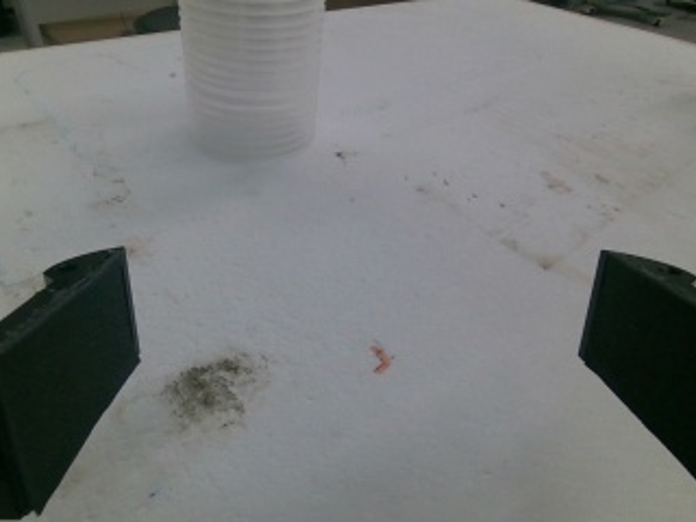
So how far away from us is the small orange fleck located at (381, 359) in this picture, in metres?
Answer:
0.157
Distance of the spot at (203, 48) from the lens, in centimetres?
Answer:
21.5
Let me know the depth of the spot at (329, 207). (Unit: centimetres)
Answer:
22.1
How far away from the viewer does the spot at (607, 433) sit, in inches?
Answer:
5.8
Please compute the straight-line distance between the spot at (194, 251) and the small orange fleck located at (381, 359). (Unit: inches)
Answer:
3.4
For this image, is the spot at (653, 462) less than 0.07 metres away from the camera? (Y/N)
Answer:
N
